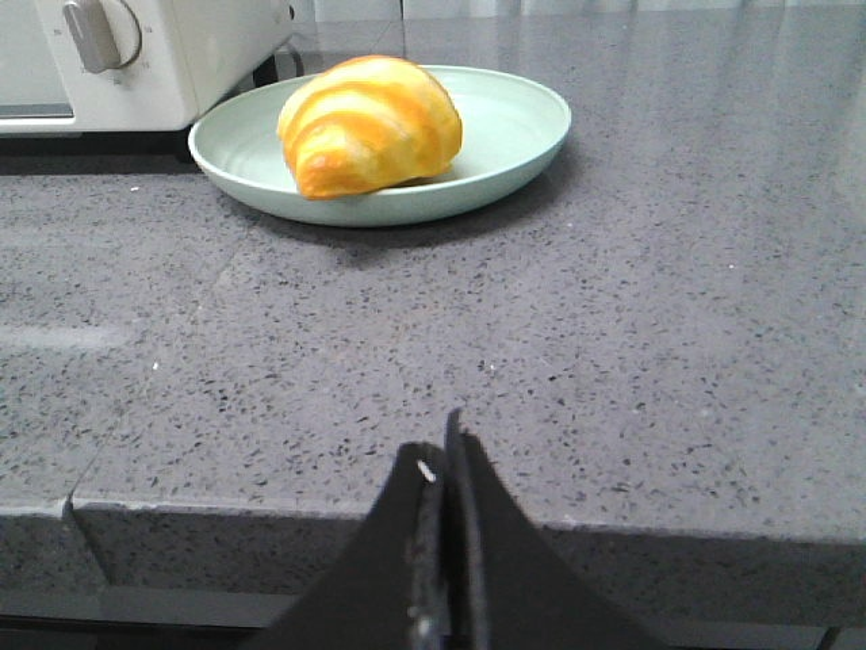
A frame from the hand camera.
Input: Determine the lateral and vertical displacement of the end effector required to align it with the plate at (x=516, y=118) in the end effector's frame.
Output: Right 4.5 cm and up 3.9 cm.
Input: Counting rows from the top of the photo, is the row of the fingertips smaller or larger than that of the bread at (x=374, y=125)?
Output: Larger.
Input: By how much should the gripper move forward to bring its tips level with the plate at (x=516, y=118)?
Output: Around 30.4 cm.
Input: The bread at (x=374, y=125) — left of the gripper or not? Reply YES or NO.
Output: YES.
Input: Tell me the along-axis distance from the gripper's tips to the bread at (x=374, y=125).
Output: Around 17.5 cm.
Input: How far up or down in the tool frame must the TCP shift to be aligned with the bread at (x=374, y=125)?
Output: Up 4.6 cm.
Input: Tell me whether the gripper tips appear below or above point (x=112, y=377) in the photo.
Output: Below.
